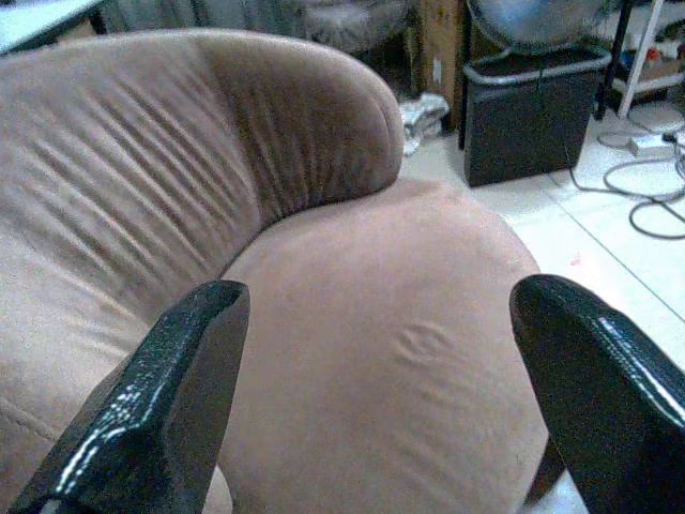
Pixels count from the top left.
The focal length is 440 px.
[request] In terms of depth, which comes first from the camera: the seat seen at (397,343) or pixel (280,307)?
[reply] Should be the seat seen at (397,343).
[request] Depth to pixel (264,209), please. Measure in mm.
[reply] The camera is 796 mm from pixel (264,209).
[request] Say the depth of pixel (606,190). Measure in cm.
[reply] Approximately 131.1 cm.
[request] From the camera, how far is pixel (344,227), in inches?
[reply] Its depth is about 29.9 in.
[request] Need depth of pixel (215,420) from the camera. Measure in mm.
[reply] Around 79 mm.
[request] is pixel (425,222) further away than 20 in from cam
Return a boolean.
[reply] True
